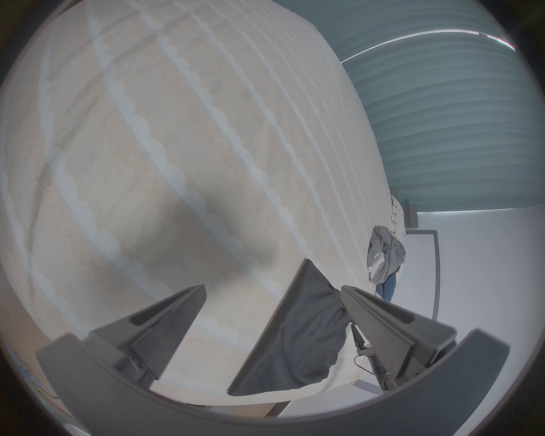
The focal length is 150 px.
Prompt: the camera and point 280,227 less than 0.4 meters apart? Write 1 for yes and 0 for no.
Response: 1

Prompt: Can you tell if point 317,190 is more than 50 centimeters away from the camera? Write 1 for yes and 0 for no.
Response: 0

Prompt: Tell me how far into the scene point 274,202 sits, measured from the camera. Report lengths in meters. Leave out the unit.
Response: 0.182

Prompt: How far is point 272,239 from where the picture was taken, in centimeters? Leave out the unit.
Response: 17.7

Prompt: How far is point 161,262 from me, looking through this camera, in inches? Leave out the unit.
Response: 3.9

